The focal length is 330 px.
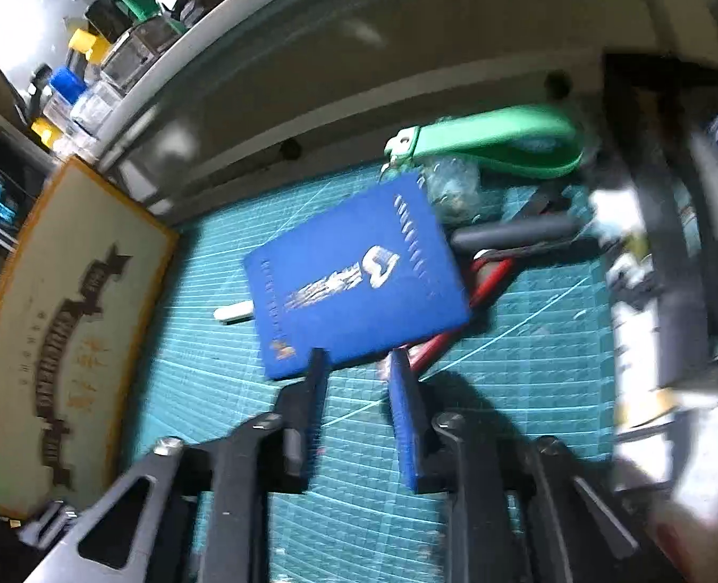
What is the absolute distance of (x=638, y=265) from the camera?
97 millimetres

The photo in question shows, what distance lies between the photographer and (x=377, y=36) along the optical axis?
0.550 feet

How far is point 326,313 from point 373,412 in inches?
1.93

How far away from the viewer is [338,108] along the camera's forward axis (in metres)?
0.21

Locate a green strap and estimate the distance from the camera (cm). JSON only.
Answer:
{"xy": [497, 141], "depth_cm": 12.8}

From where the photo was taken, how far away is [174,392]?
20.4 cm

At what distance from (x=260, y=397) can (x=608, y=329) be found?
16.7 centimetres

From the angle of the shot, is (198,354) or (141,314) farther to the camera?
(141,314)

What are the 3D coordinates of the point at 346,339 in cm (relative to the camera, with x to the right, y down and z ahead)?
(-0.6, 2.1, 14.2)

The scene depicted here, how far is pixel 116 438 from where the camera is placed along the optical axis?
207mm

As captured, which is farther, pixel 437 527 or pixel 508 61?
pixel 508 61

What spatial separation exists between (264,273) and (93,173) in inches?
7.92

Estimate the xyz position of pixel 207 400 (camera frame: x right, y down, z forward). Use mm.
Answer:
(-96, 70, 184)

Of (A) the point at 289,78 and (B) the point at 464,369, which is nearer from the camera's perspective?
(B) the point at 464,369

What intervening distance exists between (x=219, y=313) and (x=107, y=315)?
0.12 m

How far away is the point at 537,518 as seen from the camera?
2.09 inches

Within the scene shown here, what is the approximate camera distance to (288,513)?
0.419 feet

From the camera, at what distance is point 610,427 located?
0.08m
